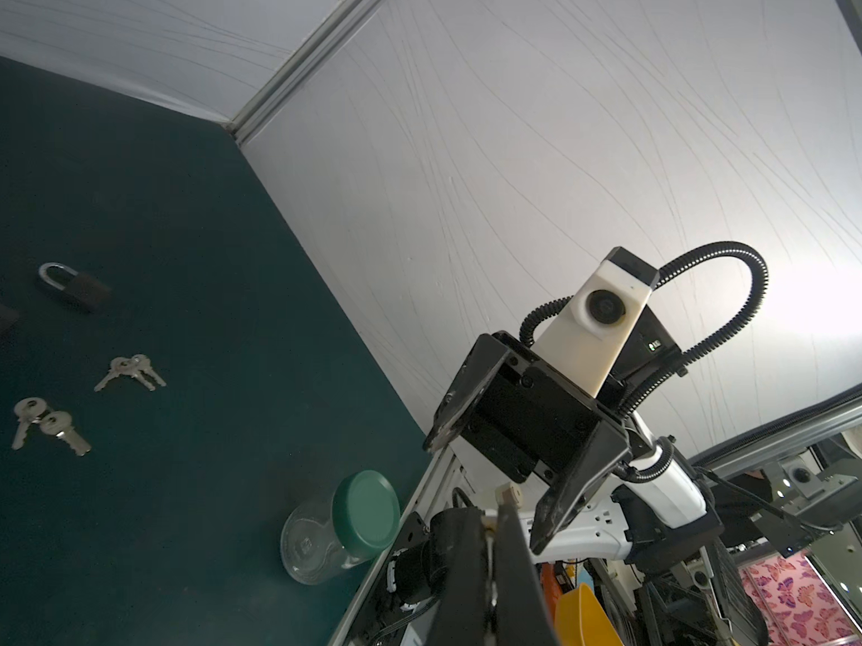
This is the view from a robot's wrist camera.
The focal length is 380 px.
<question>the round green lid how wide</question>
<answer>78 mm.</answer>
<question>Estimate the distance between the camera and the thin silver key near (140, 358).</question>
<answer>390 mm.</answer>
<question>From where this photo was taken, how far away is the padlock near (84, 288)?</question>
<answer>372 mm.</answer>
